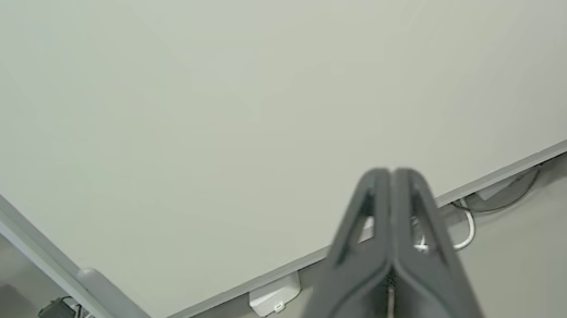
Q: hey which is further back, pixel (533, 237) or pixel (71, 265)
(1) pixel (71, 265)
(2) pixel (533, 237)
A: (1)
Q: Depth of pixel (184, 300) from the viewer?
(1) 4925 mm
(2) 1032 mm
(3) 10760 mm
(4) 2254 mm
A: (2)
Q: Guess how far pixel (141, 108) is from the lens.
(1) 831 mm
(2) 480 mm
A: (1)
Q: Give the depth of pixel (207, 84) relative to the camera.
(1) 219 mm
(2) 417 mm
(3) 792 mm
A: (3)
